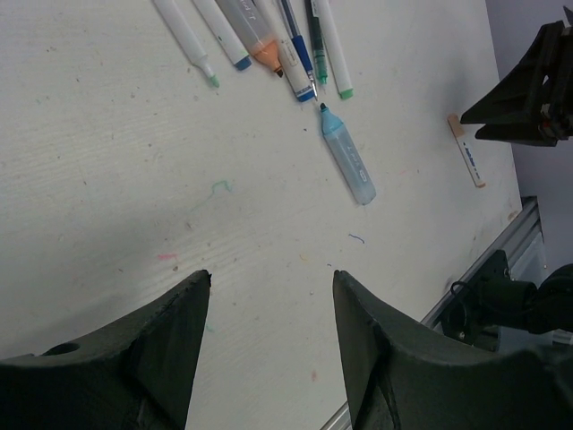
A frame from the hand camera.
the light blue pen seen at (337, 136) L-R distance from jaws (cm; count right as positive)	4.9
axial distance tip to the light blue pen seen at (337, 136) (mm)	178
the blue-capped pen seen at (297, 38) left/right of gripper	right
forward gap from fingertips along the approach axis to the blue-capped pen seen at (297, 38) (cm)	22.2
